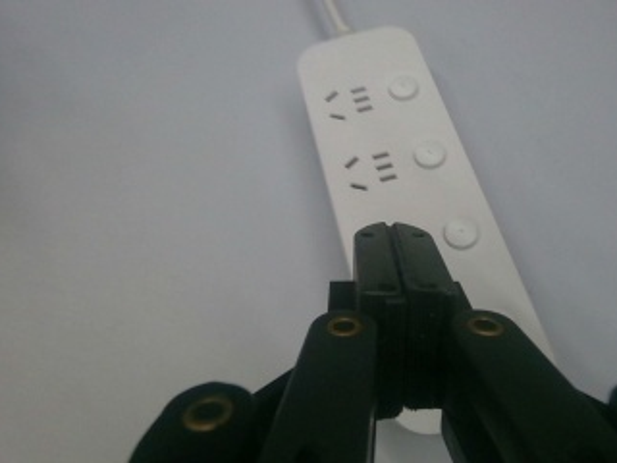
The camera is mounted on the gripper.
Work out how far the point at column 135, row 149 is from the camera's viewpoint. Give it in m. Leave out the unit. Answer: 0.263
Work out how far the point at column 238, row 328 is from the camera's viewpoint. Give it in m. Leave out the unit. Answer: 0.209
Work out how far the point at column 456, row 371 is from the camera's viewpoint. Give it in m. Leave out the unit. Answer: 0.068
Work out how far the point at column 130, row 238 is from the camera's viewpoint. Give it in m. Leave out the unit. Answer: 0.239
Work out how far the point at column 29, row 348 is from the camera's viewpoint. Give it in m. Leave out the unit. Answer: 0.223
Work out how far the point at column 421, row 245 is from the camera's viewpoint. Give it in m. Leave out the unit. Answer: 0.093
